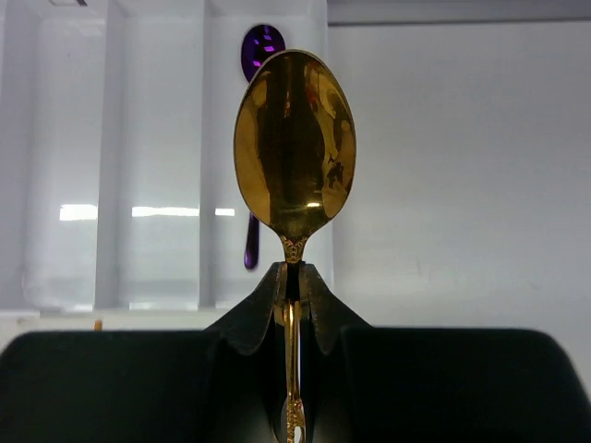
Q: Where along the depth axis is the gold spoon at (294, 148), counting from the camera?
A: 12.3 centimeters
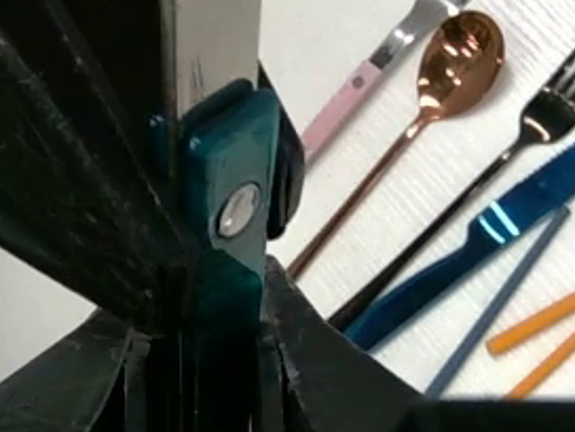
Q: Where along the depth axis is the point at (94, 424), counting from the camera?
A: 7.2 centimeters
